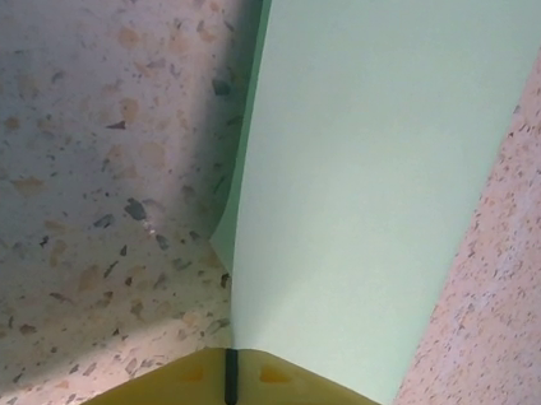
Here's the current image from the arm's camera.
<question>To point directly at the mint-green paper sheet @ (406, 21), which way does the arm need to shift in the wrist camera view, upward or downward?</question>
<answer>Up.</answer>
<question>In the direction the fingers point, how far is the mint-green paper sheet ahead of the jaws (cm)? A rough figure will do.</question>
<answer>5 cm.</answer>
<question>Left or right: where is the mint-green paper sheet relative to the jaws?</question>
<answer>Right.</answer>
